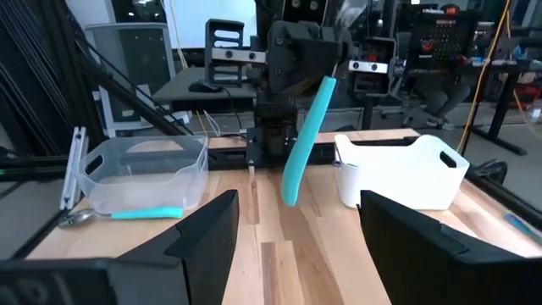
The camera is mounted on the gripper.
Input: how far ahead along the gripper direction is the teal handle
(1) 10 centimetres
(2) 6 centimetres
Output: 1
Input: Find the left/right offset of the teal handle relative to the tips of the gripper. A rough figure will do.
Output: 1 centimetre right.
